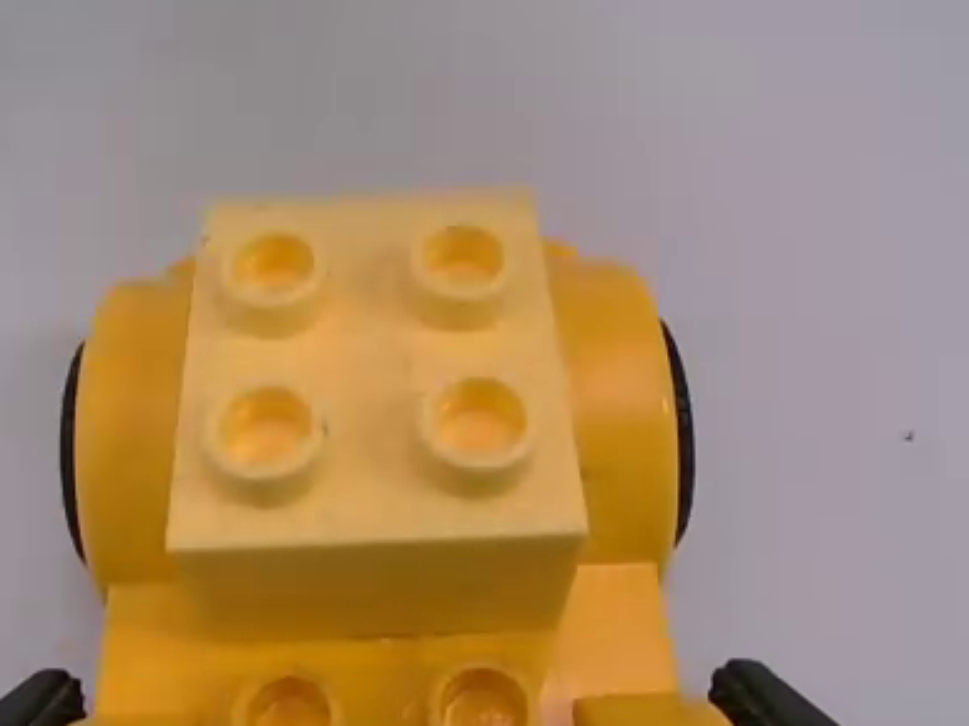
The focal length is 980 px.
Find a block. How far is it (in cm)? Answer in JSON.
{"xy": [372, 471], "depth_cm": 7.6}
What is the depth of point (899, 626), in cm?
10.9
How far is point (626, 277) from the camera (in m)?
0.098
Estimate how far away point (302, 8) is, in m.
0.176
